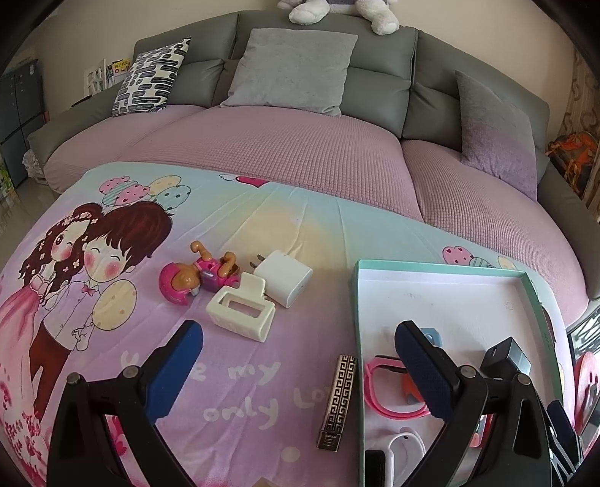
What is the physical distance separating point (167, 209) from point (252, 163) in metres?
0.185

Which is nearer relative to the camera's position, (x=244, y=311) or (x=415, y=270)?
(x=244, y=311)

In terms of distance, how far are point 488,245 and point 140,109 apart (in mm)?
1266

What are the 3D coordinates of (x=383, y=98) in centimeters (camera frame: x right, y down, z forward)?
(29.9, -52.8, 68.7)

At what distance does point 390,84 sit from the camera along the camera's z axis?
0.676m

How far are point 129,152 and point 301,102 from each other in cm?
52.6

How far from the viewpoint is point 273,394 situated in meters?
0.156

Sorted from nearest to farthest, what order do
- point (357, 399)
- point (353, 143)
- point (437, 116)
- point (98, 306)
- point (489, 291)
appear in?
point (357, 399) → point (98, 306) → point (489, 291) → point (353, 143) → point (437, 116)

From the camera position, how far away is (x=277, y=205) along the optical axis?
12.14 inches

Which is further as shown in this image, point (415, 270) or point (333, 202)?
point (333, 202)

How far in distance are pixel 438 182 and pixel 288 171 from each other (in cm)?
34.7

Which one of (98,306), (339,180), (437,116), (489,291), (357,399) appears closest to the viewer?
(357,399)

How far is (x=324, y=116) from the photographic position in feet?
2.065

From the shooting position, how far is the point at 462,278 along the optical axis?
0.768ft

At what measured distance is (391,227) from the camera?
0.996 ft

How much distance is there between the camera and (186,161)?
0.414 meters

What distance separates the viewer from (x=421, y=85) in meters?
0.664

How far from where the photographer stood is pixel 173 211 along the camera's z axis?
284mm

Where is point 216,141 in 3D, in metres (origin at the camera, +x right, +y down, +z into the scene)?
(-0.185, -0.230, 0.465)

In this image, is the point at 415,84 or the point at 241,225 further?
the point at 415,84

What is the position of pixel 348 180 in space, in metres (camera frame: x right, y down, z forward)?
(0.086, -0.112, 0.400)

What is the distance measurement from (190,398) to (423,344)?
17.5 centimetres

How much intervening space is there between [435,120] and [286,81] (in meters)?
0.534
